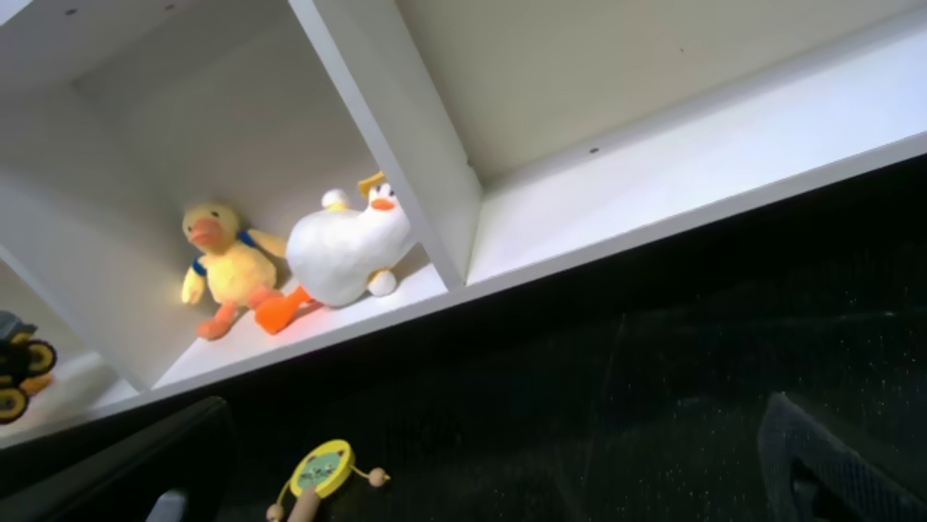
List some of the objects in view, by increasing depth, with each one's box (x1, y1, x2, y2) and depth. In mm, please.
white shelf: [468, 12, 927, 291]; 291 mm
yellow rattle drum: [267, 439, 390, 522]; 346 mm
white duck plush toy: [256, 173, 416, 334]; 351 mm
white shelf: [155, 246, 446, 393]; 402 mm
yellow duck plush toy: [181, 203, 285, 339]; 463 mm

